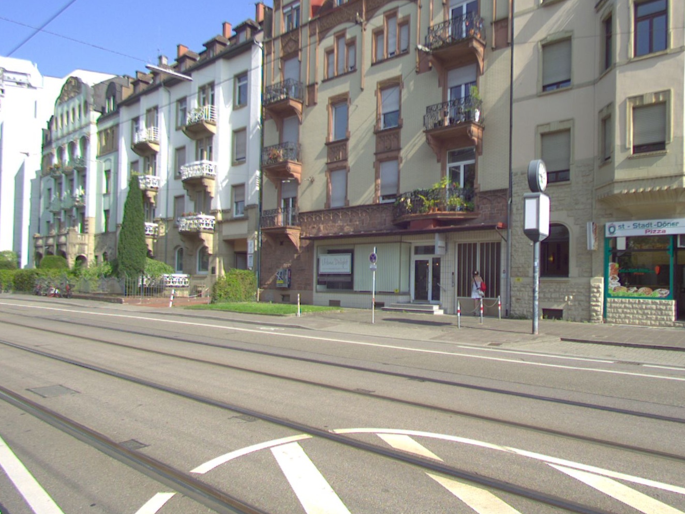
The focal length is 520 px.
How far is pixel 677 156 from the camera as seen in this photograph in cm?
1517

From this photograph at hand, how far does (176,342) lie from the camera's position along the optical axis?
41.4 feet

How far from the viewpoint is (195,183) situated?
35.7 meters

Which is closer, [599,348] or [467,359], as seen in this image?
[467,359]

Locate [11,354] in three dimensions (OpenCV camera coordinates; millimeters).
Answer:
(-6155, 1787, 10158)

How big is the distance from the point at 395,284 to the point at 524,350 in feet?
37.5

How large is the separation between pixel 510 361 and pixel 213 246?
26.9 meters

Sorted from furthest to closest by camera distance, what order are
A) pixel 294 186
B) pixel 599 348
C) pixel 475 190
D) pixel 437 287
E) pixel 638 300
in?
pixel 294 186
pixel 437 287
pixel 475 190
pixel 638 300
pixel 599 348

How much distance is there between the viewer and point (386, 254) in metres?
24.7

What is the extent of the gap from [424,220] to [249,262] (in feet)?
44.5

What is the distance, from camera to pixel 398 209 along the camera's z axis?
2417cm

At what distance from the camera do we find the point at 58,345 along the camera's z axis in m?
11.9

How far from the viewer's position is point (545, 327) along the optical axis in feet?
55.2

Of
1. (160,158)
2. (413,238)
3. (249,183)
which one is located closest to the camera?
(413,238)

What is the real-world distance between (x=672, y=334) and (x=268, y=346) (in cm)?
1173

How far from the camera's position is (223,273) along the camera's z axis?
3415cm

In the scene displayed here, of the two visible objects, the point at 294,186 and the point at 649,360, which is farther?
the point at 294,186

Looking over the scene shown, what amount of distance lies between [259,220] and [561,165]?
1850 cm

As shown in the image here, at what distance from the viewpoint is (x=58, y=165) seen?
5417cm

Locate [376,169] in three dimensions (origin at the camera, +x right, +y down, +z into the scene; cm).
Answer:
(172, -417, 2534)

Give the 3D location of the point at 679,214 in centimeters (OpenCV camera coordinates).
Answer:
(1089, -135, 1590)

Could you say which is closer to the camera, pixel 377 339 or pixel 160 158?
pixel 377 339

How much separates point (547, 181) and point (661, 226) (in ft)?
13.7
